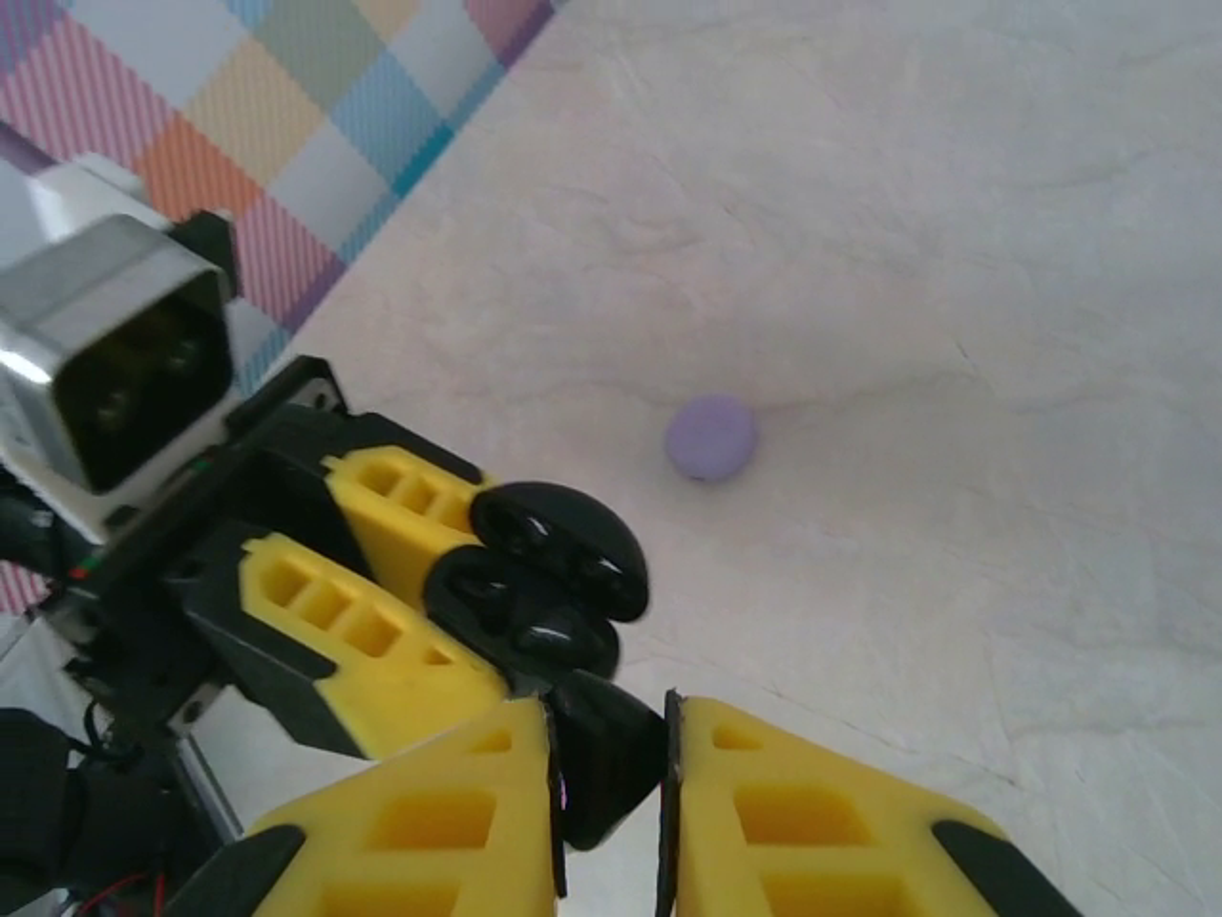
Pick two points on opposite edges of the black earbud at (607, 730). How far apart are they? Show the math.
True span ≈ 1.7 cm
Edge pixels: (602, 679), (619, 825)
Span in the image = √((619 − 602)² + (825 − 679)²) = 147 px
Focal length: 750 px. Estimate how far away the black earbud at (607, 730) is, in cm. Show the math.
Depth = focal length × true span / span in the image = 750 × 1.7 / 147 = 8.7 cm
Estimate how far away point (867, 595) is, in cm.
34.5
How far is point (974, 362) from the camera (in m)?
0.371
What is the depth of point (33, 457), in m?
0.151
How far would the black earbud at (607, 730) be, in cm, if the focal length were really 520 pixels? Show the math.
Depth = focal length × true span / span in the image = 520 × 1.7 / 147 = 6.0 cm
